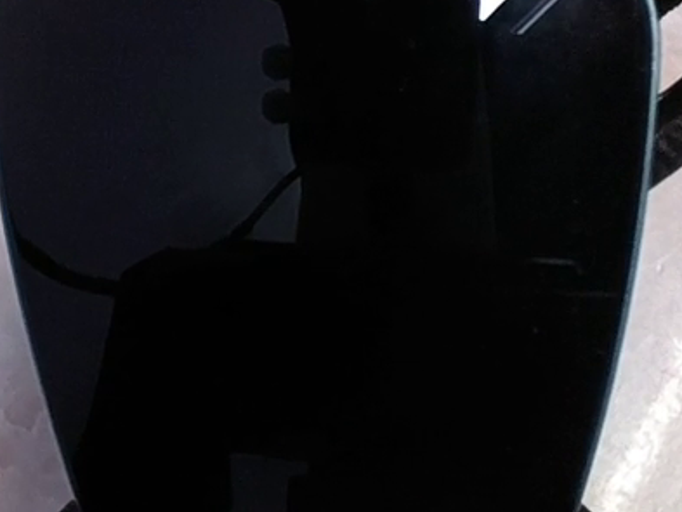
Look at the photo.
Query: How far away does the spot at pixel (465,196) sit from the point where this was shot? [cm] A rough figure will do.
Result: Maybe 6 cm.
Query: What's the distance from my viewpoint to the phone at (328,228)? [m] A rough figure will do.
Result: 0.06 m, roughly.
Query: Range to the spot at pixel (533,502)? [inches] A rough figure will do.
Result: Somewhere near 3 in.
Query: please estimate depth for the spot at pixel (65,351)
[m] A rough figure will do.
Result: Approximately 0.07 m.
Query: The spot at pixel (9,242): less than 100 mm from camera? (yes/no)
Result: yes
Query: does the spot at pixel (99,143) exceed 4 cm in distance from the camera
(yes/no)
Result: yes
